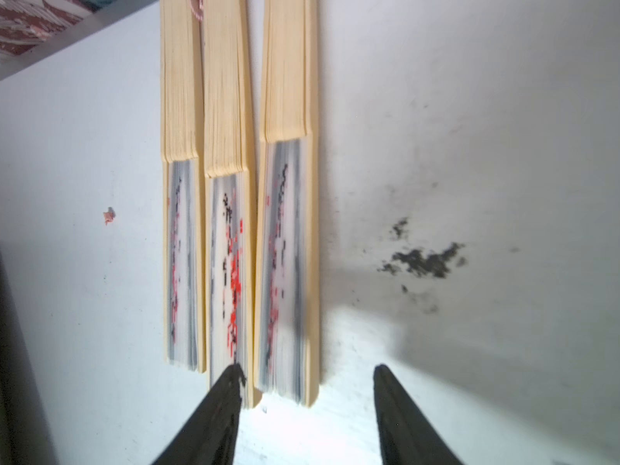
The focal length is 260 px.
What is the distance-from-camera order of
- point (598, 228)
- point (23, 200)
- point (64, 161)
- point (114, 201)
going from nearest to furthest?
point (598, 228)
point (114, 201)
point (64, 161)
point (23, 200)

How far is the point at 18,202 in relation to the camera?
0.811 ft

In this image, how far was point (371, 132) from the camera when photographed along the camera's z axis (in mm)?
108

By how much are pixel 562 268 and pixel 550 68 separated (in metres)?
0.060

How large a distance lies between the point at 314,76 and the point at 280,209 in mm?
56

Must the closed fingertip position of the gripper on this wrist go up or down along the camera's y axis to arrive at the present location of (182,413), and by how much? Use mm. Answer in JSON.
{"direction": "down", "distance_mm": 53}

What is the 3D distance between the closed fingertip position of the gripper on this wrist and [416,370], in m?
0.043

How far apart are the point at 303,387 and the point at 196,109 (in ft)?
0.456

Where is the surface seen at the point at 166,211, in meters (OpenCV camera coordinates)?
(-0.082, -0.011, 0.149)

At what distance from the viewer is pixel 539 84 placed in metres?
0.086

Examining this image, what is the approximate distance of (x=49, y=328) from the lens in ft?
0.736

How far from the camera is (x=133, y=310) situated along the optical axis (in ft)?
0.579

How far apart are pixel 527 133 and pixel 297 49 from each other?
0.093 meters

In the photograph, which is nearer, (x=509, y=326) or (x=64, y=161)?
(x=509, y=326)

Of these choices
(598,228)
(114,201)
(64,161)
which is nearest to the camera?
(598,228)

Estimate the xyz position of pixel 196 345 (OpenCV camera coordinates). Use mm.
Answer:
(-61, 57, 140)

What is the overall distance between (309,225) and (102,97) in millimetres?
192

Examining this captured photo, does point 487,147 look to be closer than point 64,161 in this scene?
Yes

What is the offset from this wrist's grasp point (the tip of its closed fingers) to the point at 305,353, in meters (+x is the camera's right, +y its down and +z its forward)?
(-0.001, -0.001, 0.017)

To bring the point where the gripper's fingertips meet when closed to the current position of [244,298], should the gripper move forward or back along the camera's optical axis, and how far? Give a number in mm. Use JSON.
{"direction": "forward", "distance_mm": 31}

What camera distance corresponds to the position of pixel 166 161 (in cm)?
14.7

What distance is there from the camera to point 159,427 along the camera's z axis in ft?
0.548

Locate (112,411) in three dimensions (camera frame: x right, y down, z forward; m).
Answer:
(-0.144, 0.121, 0.188)

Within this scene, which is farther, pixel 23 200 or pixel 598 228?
pixel 23 200

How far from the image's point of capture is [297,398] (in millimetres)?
113

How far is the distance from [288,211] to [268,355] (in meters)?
0.062

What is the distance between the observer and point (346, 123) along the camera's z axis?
0.113 metres
